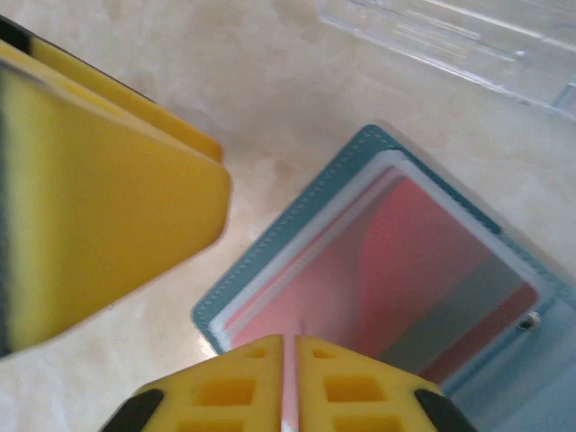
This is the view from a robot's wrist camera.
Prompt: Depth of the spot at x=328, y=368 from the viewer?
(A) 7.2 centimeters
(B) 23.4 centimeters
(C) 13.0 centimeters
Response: (A)

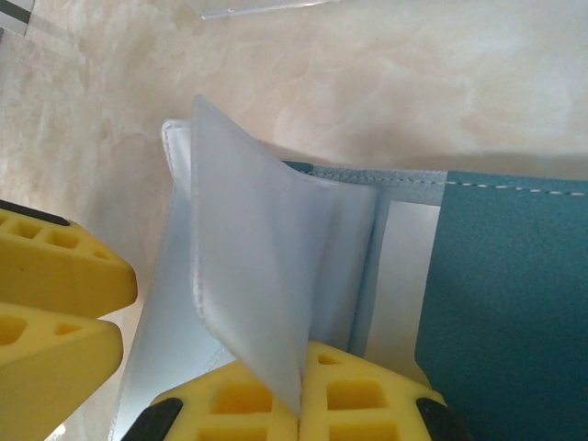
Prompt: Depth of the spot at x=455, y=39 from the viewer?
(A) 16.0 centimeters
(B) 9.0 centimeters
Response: (B)

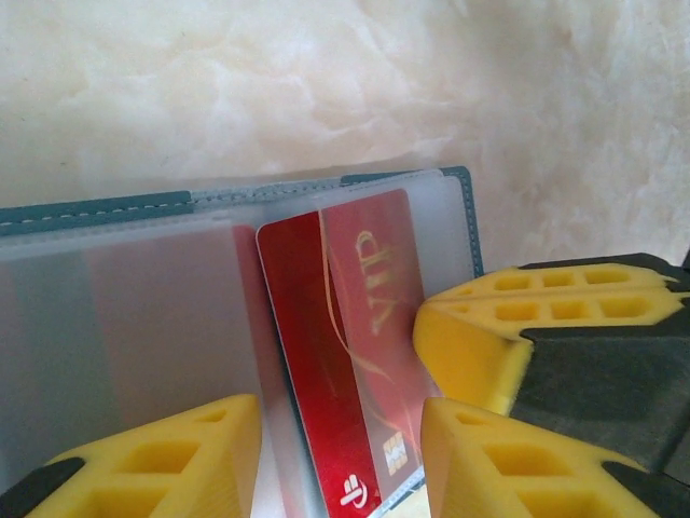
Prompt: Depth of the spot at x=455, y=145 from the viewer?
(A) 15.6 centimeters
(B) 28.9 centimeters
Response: (A)

